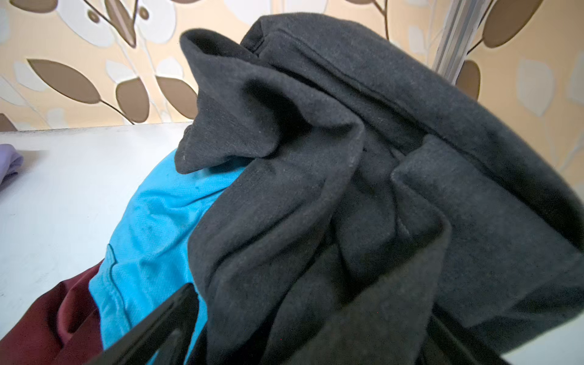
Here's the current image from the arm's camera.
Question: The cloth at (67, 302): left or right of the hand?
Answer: Left

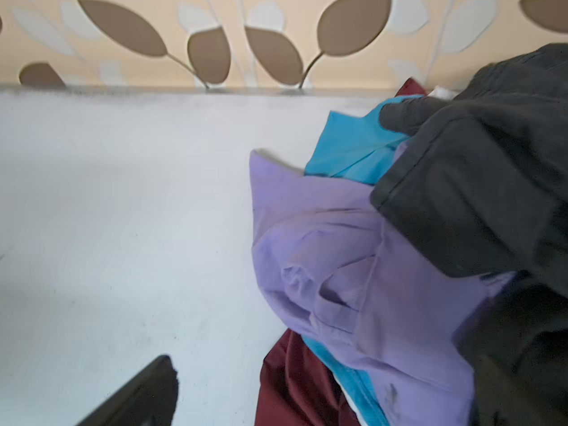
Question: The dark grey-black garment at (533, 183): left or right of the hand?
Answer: Right

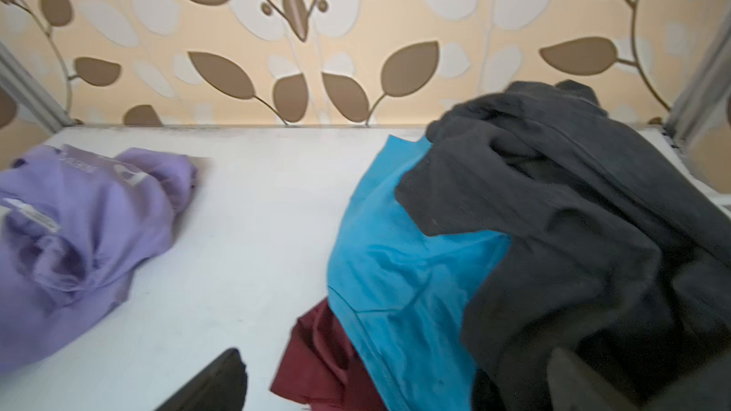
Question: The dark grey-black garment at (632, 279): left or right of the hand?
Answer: Right

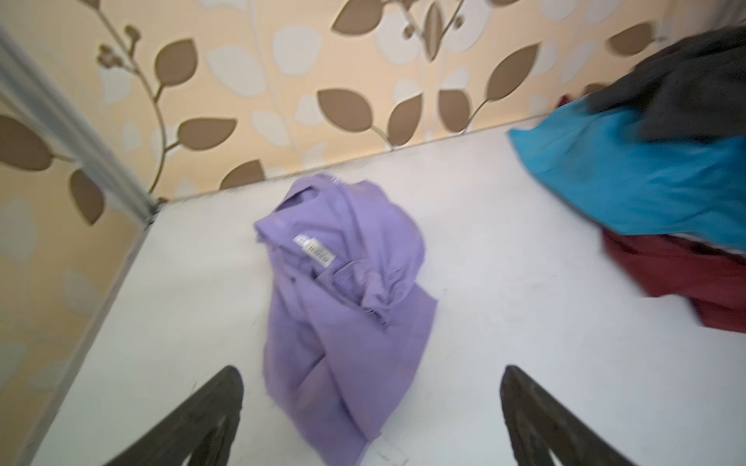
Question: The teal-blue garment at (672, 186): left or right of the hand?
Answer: Right

